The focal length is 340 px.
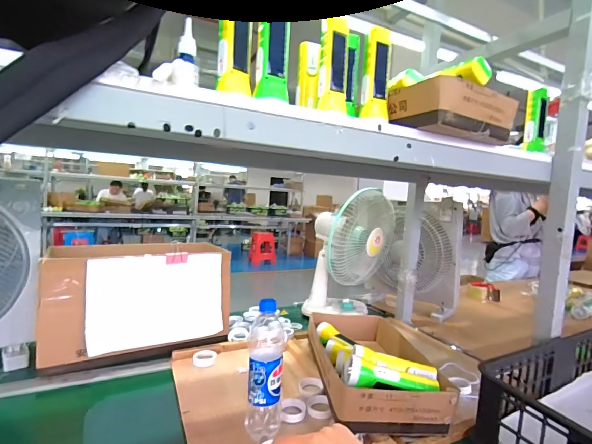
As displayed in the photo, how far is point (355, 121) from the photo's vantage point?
52.2cm

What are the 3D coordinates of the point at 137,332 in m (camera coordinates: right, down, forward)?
(-0.369, 0.259, 0.826)

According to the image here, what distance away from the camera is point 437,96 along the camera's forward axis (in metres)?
0.506

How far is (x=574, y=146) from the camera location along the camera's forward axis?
681 mm

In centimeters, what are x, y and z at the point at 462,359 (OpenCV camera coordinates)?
(45.7, 37.4, 89.4)

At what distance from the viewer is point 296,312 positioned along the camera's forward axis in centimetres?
126.5

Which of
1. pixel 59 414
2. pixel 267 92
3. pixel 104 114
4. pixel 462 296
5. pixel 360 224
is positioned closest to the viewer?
pixel 104 114

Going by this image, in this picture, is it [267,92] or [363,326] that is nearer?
[267,92]

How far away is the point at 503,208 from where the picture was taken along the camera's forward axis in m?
2.026

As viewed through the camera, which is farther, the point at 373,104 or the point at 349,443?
the point at 373,104

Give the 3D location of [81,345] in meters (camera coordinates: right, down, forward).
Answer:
(-0.477, 0.277, 0.798)

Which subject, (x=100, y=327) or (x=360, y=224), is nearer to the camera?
(x=100, y=327)

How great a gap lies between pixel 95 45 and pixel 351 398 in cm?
59.8

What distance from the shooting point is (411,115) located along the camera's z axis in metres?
0.552

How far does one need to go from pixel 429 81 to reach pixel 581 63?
43.5 centimetres

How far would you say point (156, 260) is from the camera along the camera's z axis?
0.854 meters

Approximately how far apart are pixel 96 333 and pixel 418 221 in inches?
37.55

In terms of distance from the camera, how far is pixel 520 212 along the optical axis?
1.963 metres

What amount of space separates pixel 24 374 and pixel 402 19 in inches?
60.67

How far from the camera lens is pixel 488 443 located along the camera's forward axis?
55.0 centimetres

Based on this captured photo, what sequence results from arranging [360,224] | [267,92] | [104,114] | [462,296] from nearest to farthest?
[104,114], [267,92], [360,224], [462,296]

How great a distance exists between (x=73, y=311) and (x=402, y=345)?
0.768 m

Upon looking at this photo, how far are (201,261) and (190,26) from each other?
0.593 meters
